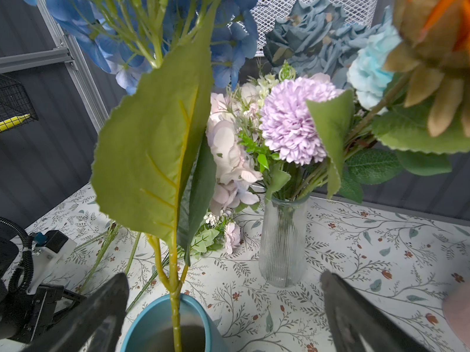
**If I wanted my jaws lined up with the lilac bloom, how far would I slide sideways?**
Right: 42 millimeters.

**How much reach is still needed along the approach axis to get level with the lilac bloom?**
75 millimeters.

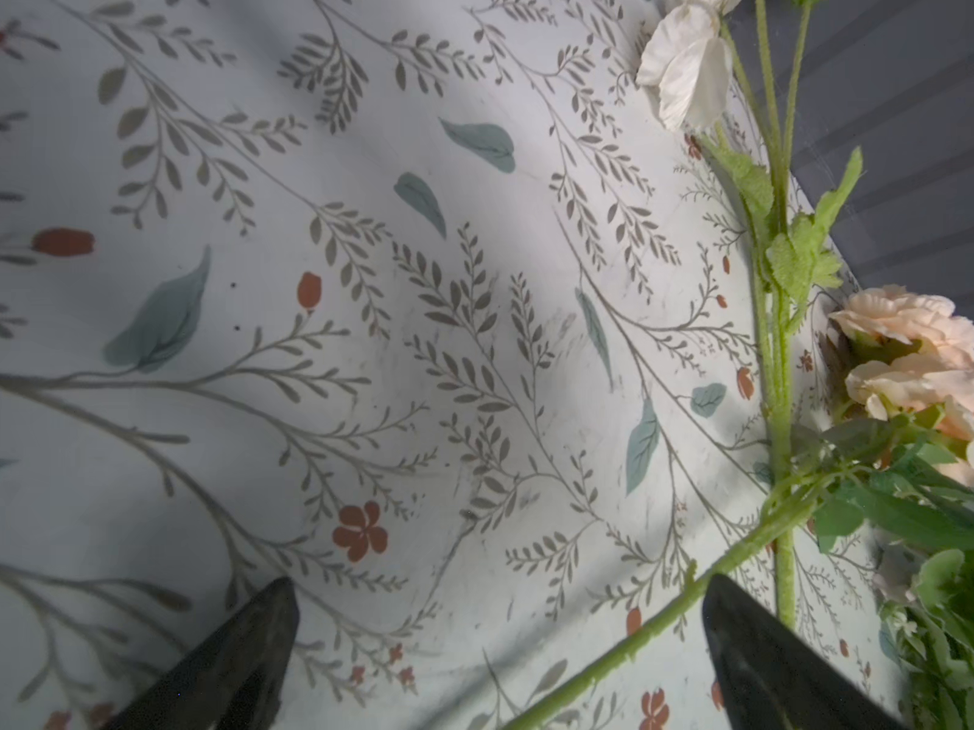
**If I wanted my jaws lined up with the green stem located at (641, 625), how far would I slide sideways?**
Right: 54 millimeters.

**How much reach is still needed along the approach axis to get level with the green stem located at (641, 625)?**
33 millimeters.

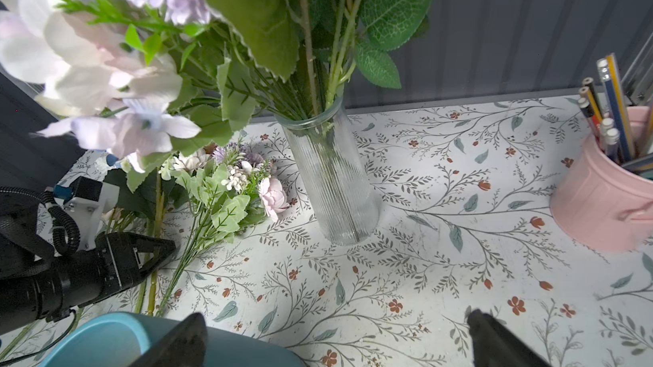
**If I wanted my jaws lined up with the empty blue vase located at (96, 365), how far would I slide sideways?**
Left: 140 millimeters.

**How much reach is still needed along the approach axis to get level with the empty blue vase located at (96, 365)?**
28 millimeters.

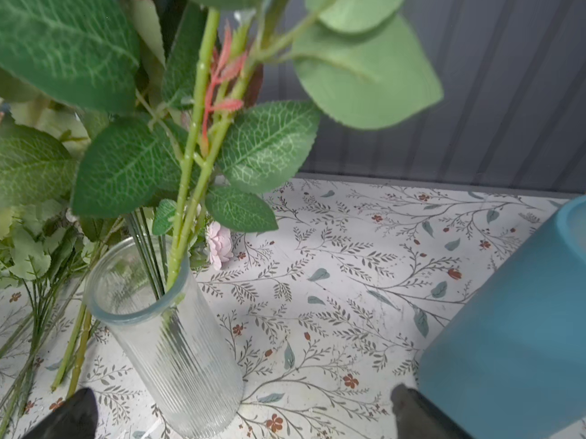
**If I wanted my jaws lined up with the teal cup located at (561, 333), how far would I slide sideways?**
Right: 170 millimeters.

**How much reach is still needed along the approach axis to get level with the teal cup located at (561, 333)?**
64 millimeters.

